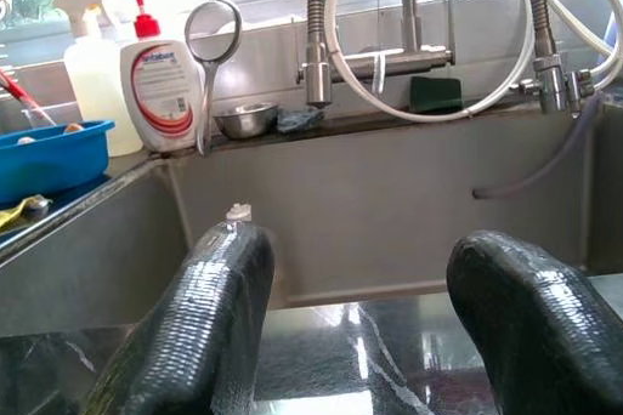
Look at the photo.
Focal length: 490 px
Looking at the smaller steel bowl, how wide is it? 38 millimetres
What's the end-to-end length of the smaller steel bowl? 70 millimetres
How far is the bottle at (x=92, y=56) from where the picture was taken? 589 millimetres
